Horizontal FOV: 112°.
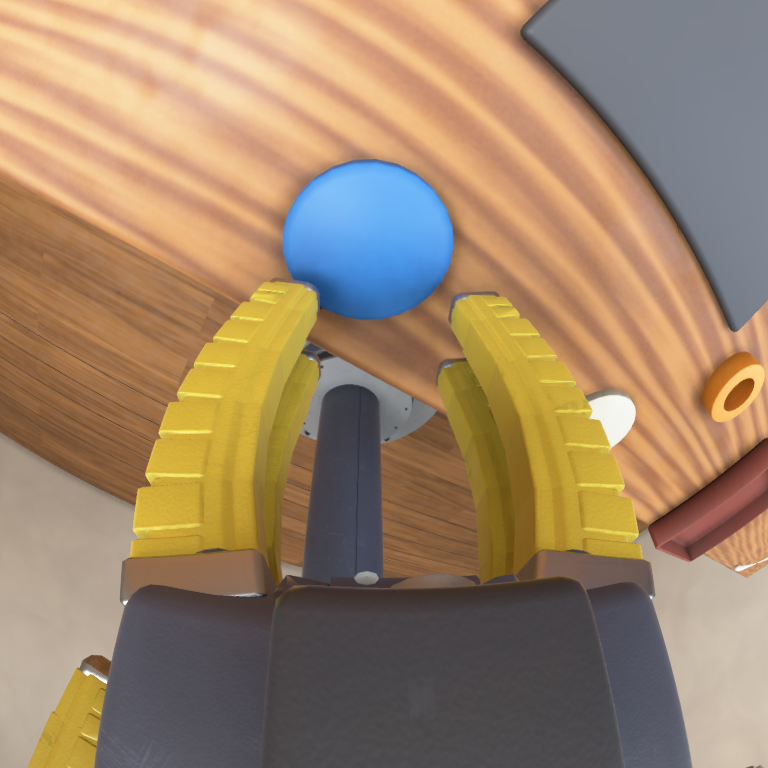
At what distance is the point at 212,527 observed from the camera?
0.197 feet

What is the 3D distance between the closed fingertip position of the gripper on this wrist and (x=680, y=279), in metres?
0.153

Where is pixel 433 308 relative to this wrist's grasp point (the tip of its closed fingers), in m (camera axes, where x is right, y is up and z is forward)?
(0.022, 0.017, 0.019)

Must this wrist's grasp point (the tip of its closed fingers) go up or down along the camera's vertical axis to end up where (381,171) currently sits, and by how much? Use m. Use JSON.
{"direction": "up", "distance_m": 0.055}

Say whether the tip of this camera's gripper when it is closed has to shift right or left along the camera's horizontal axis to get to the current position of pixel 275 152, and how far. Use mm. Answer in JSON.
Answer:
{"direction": "left", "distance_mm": 38}

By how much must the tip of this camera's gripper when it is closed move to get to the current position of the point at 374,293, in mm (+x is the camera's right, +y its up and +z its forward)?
(-3, 19, 1)

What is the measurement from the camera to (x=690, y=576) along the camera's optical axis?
155.8cm

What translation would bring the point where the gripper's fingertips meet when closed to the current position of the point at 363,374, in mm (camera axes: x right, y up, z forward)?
(-48, 7, 787)

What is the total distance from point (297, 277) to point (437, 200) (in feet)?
0.194

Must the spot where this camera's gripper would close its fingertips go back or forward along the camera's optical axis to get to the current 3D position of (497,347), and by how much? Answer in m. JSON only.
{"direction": "back", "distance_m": 0.035}

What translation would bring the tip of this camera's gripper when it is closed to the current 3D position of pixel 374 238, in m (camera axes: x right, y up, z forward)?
(-0.003, 0.036, -0.013)

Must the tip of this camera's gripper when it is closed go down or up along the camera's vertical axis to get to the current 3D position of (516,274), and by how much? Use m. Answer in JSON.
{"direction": "up", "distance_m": 0.030}

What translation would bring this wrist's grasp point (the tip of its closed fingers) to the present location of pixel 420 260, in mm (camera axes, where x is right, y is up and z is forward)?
(14, 30, -7)

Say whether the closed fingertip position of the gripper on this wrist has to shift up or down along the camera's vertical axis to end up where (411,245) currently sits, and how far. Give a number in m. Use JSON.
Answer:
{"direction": "up", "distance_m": 0.034}

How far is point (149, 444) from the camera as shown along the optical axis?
130.8cm

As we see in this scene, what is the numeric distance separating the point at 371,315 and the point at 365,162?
60 mm

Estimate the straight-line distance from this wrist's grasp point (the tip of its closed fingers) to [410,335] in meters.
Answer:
0.031

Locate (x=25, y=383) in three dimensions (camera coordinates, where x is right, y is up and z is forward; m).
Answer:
(-1.418, 0.002, 1.094)

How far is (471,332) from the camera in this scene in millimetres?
122

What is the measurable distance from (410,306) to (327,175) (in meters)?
0.060
